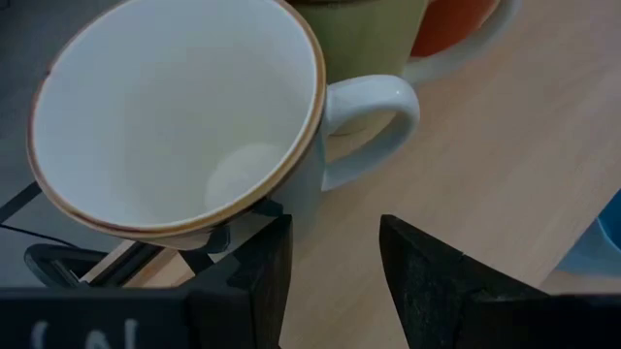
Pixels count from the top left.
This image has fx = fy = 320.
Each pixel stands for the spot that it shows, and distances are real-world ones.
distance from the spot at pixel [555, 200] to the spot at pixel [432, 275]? 160 mm.
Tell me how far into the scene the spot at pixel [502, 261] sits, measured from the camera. 173 mm.
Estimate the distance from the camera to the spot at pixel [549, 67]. 211 mm.
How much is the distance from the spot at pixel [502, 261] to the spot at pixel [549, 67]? 139 mm.
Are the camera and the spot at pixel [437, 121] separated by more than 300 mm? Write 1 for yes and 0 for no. 0
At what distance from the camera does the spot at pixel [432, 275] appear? 71 mm.
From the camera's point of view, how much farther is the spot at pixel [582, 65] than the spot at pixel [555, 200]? 28 mm.
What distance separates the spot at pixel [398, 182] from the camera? 192 mm.
